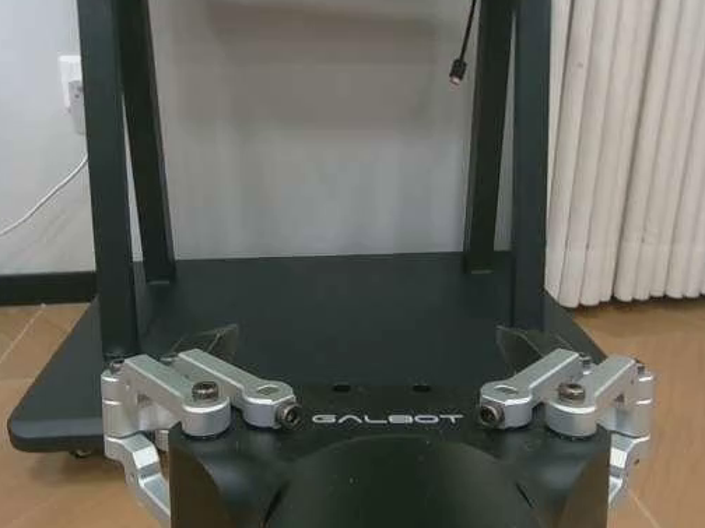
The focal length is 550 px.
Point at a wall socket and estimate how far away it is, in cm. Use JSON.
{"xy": [66, 77], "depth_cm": 87.3}
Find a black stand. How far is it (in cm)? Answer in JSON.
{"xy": [365, 319], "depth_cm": 78.3}
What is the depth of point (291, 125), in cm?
94.9
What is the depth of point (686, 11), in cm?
80.6
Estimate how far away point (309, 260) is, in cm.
96.5
